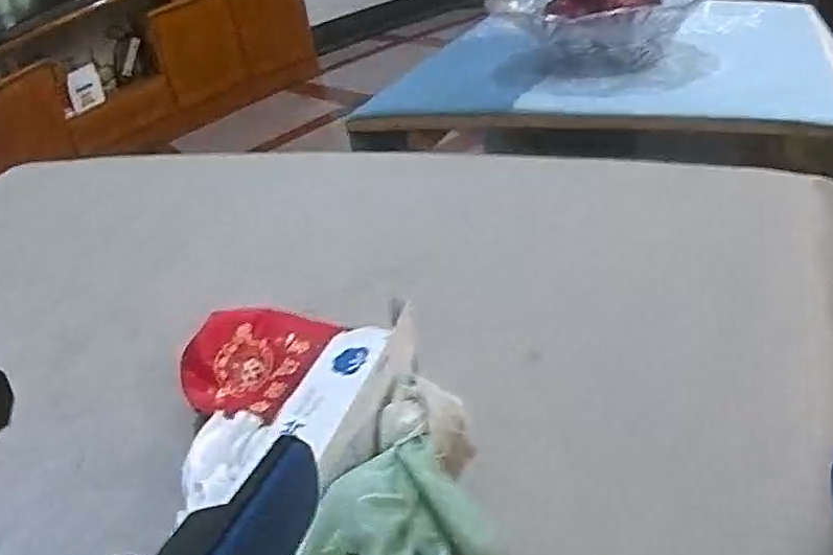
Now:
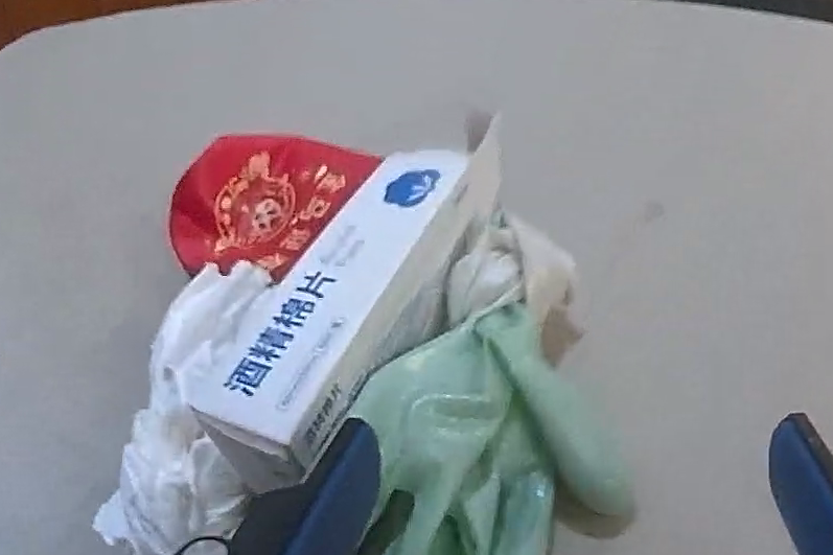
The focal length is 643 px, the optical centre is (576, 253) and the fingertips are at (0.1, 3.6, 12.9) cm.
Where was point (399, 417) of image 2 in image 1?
[347, 509]
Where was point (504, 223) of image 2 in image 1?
[412, 381]
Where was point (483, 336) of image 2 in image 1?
[400, 457]
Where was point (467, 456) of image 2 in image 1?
[390, 531]
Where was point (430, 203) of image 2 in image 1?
[362, 372]
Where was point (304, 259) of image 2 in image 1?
[284, 410]
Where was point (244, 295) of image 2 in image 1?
[244, 433]
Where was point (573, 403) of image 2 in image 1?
[458, 499]
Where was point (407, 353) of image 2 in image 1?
[352, 470]
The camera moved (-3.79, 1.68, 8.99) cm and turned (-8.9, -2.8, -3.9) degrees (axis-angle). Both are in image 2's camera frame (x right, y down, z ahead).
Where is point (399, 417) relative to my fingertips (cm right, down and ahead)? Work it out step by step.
In image 1: (347, 509)
Lens distortion: too large to triangulate
Estimated depth: about 13.6 cm
Right of the camera: about -3.9 cm
Down from the camera: about 3.7 cm
Offset = (right, down, depth) - fingertips = (-3.9, 3.7, 13.6) - (0.1, 3.6, 12.9) = (-4.0, 0.1, 0.7) cm
Between the fingers? maybe
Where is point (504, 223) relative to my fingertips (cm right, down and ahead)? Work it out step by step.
In image 1: (412, 381)
Lens distortion: too large to triangulate
Estimated depth: about 19.1 cm
Right of the camera = (x - centre x) * depth / focal length = (504 - 576) * 19.1 / 643 = -2.1 cm
Down from the camera = (y - centre y) * depth / focal length = (223 - 253) * 19.1 / 643 = -0.9 cm
Offset = (right, down, depth) - fingertips = (-2.1, -0.9, 19.1) - (0.1, 3.6, 12.9) = (-2.2, -4.5, 6.2) cm
Between the fingers? no
